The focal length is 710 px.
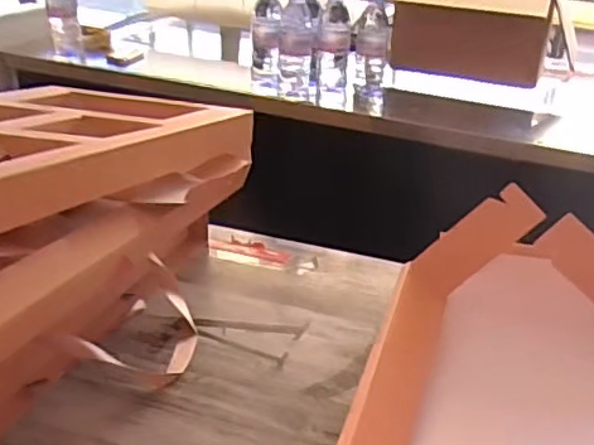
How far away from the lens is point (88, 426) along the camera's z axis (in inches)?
25.00

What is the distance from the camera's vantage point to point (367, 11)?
4.105 ft

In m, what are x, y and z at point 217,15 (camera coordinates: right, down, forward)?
(-0.188, -0.499, 1.762)

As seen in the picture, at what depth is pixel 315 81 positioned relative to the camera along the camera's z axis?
130.3 centimetres

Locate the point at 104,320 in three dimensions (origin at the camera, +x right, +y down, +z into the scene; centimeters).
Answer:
(-20.5, 10.6, 78.4)

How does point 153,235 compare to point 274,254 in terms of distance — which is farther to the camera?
point 274,254

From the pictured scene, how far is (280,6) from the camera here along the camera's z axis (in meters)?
1.256

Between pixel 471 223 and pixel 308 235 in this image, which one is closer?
pixel 471 223

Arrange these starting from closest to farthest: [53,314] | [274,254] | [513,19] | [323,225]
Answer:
[53,314]
[274,254]
[513,19]
[323,225]

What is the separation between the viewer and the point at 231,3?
1727mm

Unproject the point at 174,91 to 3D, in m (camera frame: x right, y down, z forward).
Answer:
(-0.246, -0.267, 1.492)

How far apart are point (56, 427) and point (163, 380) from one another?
102 mm

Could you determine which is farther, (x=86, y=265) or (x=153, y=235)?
(x=153, y=235)

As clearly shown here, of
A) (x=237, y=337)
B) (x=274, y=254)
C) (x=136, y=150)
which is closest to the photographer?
(x=136, y=150)

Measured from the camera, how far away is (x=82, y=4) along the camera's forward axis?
1843mm

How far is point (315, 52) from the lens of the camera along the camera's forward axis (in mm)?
1284

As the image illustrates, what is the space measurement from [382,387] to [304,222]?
133.3 cm

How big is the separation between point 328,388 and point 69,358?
0.248 metres

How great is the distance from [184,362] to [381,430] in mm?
241

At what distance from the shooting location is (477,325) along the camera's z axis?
0.765 m

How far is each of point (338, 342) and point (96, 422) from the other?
252 millimetres

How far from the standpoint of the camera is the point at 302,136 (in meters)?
1.842

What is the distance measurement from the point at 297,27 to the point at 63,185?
32.05 inches
